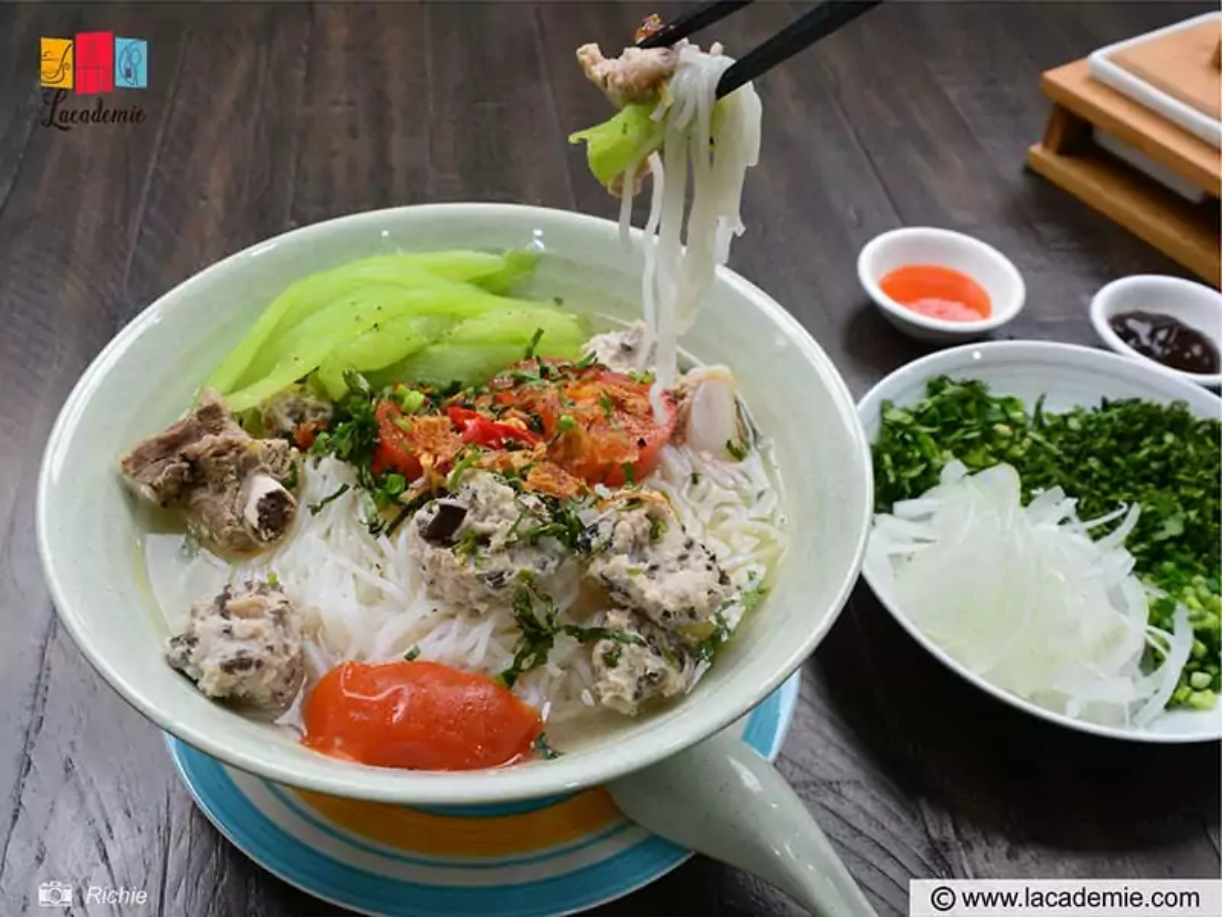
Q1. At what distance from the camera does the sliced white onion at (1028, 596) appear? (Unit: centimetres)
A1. 47.9 cm

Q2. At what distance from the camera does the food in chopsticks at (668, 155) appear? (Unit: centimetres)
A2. 41.9 cm

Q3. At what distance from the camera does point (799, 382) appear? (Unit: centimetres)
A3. 45.3 cm

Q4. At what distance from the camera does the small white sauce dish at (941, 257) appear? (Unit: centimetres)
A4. 65.1 cm

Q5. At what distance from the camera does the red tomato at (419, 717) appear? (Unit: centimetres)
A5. 39.5 cm

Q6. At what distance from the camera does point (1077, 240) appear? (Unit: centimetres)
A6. 69.3 cm

